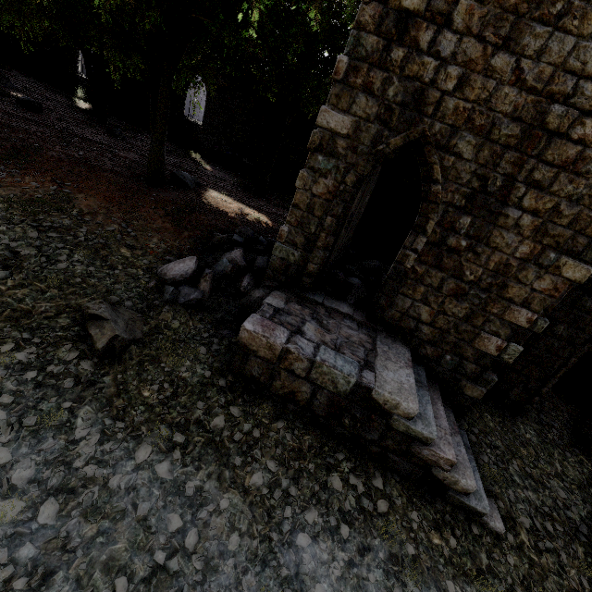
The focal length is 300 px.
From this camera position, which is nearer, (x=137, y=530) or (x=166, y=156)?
(x=137, y=530)

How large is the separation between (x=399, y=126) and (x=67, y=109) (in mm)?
17980

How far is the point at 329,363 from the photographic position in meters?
5.27

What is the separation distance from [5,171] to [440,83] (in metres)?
10.7

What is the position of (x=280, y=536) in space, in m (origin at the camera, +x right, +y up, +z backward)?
(-0.22, -3.51, -4.31)

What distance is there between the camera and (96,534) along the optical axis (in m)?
3.66

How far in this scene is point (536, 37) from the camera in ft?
15.7

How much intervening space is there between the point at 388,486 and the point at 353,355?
2416 mm

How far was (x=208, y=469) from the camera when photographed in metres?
4.62

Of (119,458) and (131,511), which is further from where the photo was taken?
(119,458)

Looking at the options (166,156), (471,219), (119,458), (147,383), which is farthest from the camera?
(166,156)

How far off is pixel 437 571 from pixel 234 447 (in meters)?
3.78

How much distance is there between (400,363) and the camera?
6.15 meters

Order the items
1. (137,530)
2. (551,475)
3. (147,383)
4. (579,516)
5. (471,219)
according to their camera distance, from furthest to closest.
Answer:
(551,475) > (579,516) > (471,219) > (147,383) > (137,530)

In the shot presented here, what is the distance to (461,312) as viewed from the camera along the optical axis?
662 centimetres

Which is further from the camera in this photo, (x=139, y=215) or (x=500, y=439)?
(x=139, y=215)

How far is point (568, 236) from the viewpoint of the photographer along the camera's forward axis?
221 inches

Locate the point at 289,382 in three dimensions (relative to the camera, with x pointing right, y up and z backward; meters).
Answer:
(-0.11, -1.64, -5.62)

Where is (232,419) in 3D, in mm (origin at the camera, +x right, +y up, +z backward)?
(-1139, -2220, -5320)

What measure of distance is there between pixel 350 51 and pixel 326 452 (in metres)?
7.44

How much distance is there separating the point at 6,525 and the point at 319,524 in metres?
4.00

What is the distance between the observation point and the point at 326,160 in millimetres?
6223

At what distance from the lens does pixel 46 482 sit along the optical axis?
384 cm
